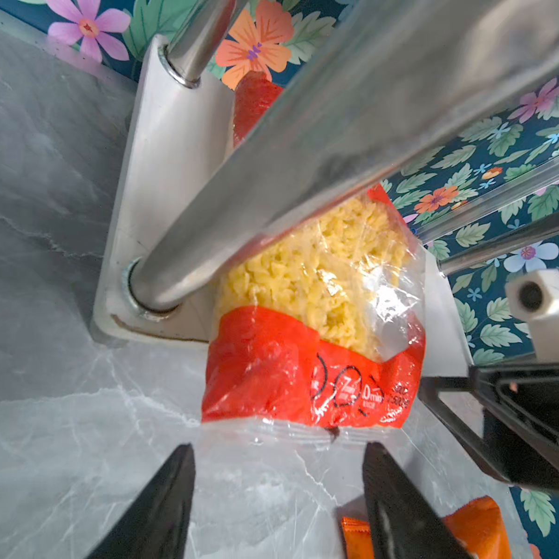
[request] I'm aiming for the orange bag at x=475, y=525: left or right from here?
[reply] right
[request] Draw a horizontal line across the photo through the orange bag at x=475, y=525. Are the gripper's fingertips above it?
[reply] yes
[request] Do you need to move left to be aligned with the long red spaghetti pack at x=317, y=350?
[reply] no
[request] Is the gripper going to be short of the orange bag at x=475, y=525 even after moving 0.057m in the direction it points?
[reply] yes
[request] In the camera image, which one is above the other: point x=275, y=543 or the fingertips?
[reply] the fingertips
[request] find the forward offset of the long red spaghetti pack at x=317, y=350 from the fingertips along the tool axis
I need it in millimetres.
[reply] 46mm
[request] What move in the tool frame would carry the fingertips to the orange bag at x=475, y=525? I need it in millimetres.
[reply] 183mm to the right / 242mm down / 105mm forward
